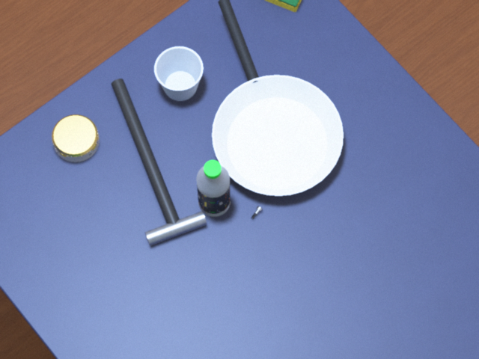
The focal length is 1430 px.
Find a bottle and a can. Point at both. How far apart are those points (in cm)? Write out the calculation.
Bottle: at (213, 188), depth ≈ 248.5 cm
Can: at (75, 137), depth ≈ 262.0 cm
Difference across the image ≈ 27.2 cm
Depth difference = 262.0 − 248.5 = 13.5 cm
Straight-line distance = √(difference across the image² + depth difference²) = √(27.2² + 13.5²) = 30.4 cm
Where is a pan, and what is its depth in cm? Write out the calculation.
Pixel: (275, 128)
Edges: (214, 147), (285, 75)
Span in pixels = √((285 − 214)² + (147 − 75)²) = 101 px
Physical span ≈ 19.4 cm
Depth = focal length × physical span / span in pixels = 1430 × 19.4 / 101 = 274.7 cm
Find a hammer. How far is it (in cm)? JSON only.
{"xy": [154, 174], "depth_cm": 260.4}
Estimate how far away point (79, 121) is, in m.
2.632
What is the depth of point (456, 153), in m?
2.646
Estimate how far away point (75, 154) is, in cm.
260.9
